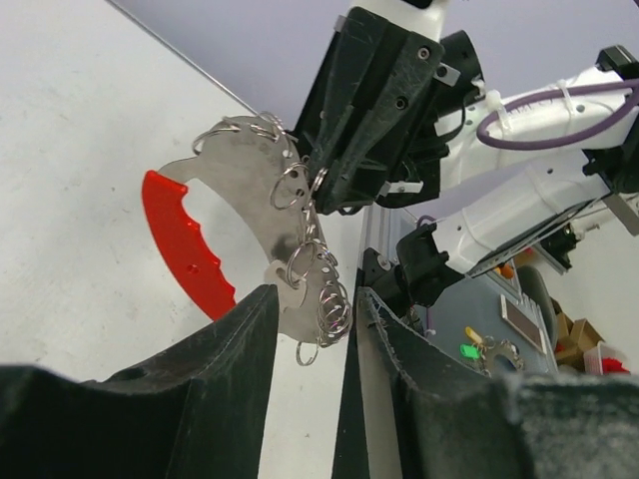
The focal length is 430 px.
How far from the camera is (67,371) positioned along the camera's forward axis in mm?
346

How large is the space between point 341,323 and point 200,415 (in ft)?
0.44

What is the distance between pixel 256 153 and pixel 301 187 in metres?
0.02

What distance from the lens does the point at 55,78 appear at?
20.01 inches

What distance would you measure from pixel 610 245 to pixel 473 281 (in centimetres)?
212.7

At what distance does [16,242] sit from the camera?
1.241 feet

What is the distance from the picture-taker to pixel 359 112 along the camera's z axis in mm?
240

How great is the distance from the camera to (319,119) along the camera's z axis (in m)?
0.26

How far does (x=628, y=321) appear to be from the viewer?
2.21 m

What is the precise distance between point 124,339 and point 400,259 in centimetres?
35.3

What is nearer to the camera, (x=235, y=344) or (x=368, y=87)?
(x=235, y=344)

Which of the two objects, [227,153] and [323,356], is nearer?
[227,153]

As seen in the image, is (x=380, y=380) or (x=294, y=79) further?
(x=294, y=79)

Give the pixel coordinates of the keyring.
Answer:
(240, 185)

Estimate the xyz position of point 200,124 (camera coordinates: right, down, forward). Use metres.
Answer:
(-0.172, -0.167, 0.630)

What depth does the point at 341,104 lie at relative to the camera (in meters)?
0.23

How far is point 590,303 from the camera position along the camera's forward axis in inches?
94.46

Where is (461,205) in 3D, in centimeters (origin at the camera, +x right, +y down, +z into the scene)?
(29.1, -7.0, 87.5)
